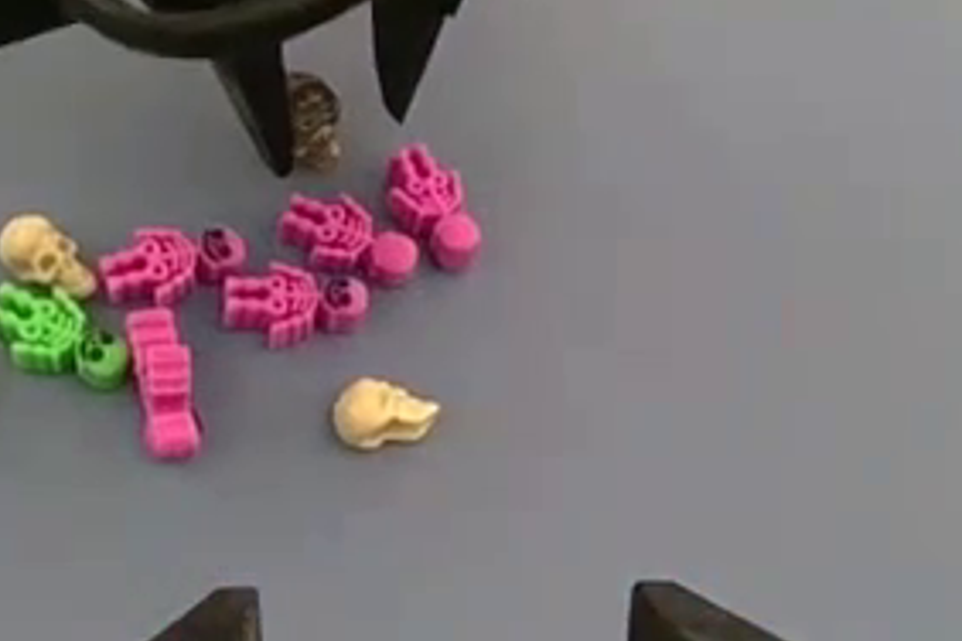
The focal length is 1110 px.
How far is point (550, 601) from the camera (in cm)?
25.6
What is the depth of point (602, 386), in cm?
27.9
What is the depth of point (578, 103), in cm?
31.2
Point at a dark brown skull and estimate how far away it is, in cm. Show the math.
Location: (315, 107)
Endpoints: (313, 76), (313, 168)
Size in pixels = 168 - 76 = 92 px
True size ≈ 2.3 cm
Depth = focal length · true size / size in pixels = 1110 · 2.3 / 92 = 27.8 cm
